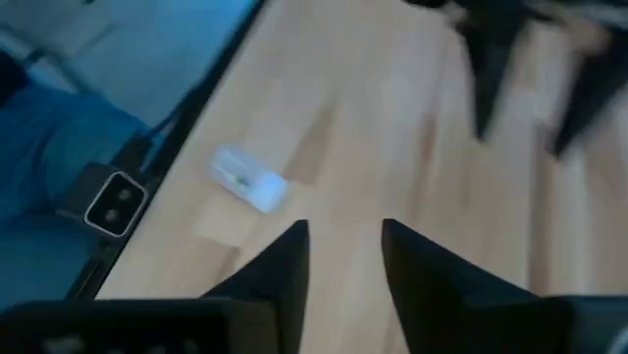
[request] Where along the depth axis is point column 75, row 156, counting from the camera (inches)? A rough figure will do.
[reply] 19 in
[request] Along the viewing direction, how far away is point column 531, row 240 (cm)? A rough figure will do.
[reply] 25 cm
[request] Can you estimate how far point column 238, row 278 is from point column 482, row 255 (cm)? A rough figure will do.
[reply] 24 cm
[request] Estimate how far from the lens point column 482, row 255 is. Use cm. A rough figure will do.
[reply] 25 cm
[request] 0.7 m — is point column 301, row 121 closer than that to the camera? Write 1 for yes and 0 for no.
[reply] 1
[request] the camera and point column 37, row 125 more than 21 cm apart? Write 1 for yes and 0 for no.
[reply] 1
